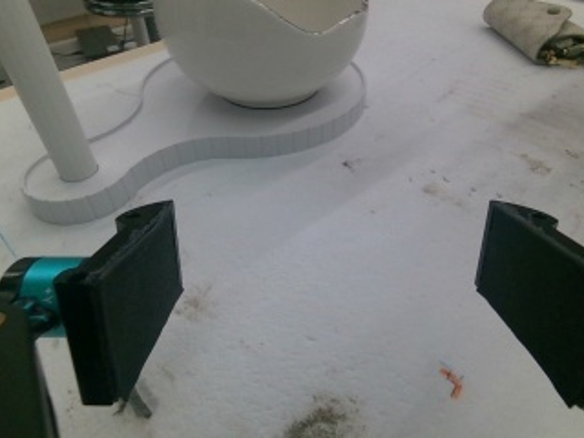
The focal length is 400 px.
**At which pixel can you see a small beige fabric pouch, and how far away, in cm?**
(537,28), 35 cm

**depth of pixel (448,110)
I need it in cm. Round it. Just the number.**
29

